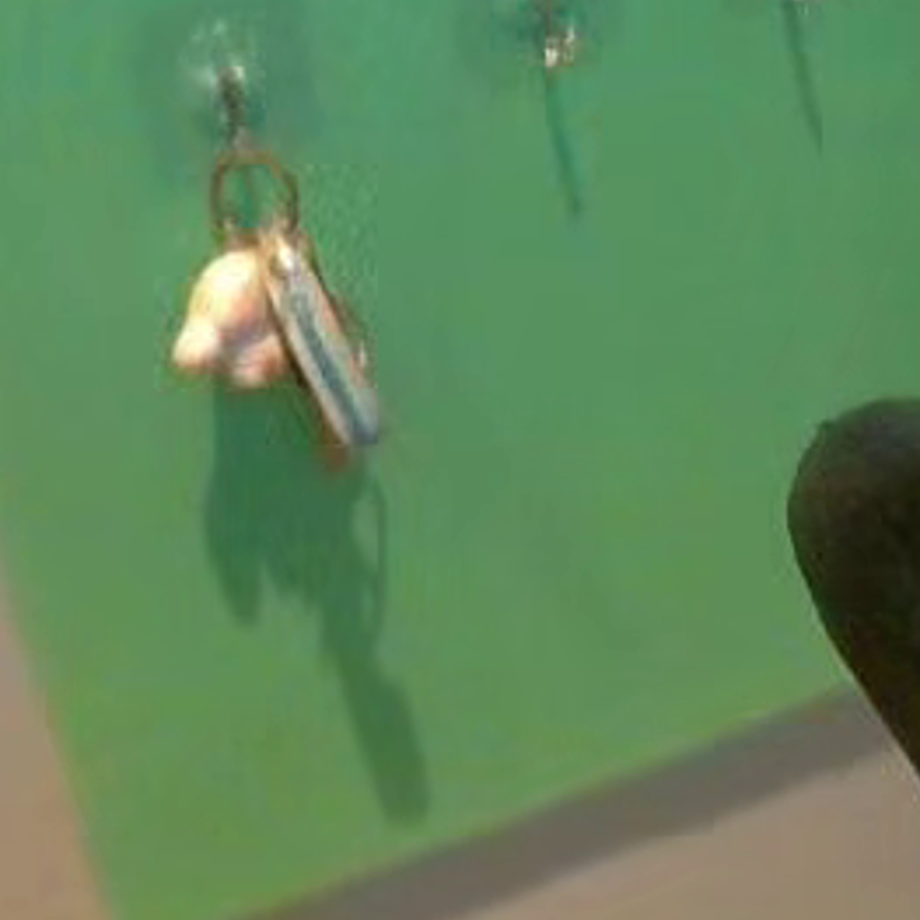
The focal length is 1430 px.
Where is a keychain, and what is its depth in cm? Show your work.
Location: (271, 323)
Opposite edges: (176, 342), (325, 281)
Apparent size = sqrt((325 - 176)**2 + (342 - 281)**2) = 161 px
Actual size ~ 4.3 cm
Distance = focal length * actual size / apparent size = 1430 * 4.3 / 161 = 38.2 cm
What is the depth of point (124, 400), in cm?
41.0
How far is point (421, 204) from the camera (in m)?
0.418
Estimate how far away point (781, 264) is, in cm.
47.0
